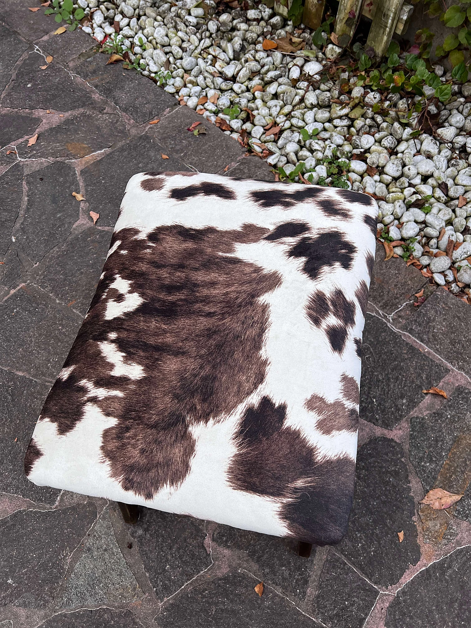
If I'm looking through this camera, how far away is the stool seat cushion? approx. 83.5 centimeters
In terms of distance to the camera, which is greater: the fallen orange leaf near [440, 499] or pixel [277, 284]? the fallen orange leaf near [440, 499]
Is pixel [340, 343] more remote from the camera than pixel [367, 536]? no
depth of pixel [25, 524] approx. 109.3 centimeters
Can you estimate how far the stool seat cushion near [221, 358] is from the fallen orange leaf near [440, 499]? approx. 55.7 centimeters
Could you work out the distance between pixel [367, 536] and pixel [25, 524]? approx. 64.5 centimeters
